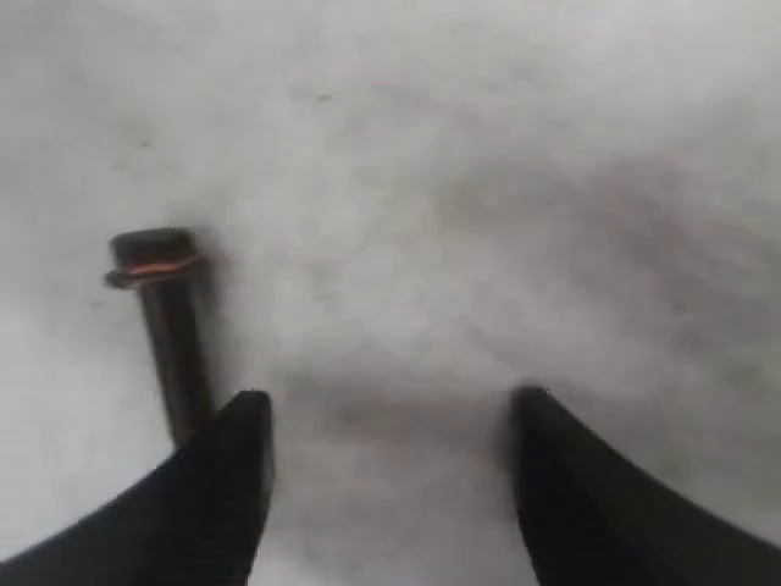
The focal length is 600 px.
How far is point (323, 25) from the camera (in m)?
0.116
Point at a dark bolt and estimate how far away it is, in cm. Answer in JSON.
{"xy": [159, 261], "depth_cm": 11.4}
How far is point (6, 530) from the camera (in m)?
0.149
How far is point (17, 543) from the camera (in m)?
0.149
